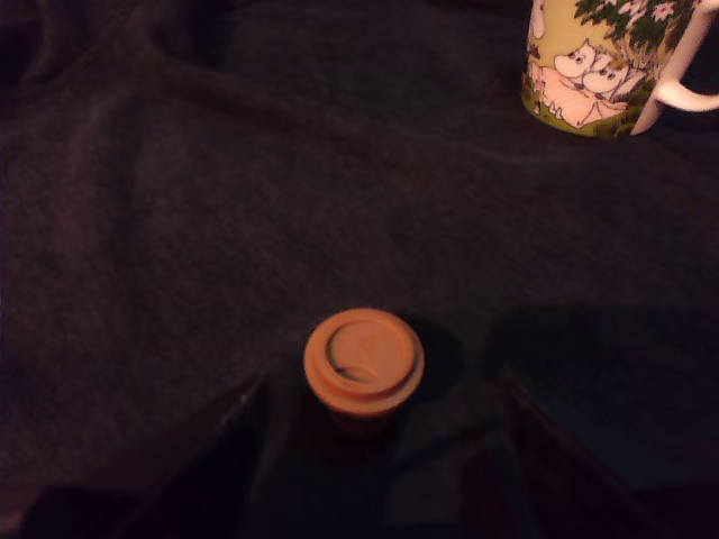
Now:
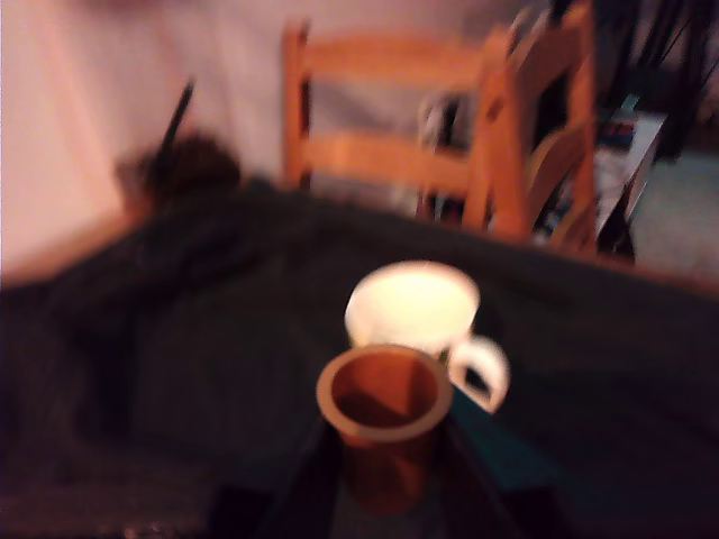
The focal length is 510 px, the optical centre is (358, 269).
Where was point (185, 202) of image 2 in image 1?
out of view
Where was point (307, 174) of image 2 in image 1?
out of view
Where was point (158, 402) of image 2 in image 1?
[257, 57]
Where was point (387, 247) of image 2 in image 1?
out of view
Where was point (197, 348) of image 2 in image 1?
[306, 20]
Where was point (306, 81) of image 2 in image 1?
out of view
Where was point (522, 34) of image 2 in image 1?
out of view
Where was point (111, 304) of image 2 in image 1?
out of view
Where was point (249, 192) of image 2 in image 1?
out of view
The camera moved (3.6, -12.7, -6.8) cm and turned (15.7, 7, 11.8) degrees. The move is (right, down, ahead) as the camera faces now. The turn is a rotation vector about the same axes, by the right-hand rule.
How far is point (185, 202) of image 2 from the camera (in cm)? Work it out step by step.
Match in image 1: out of view, so can't triangulate
Depth by eye ≈ 73.0 cm
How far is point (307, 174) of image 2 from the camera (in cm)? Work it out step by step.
Match in image 1: out of view, so can't triangulate
Depth by eye ≈ 96.2 cm
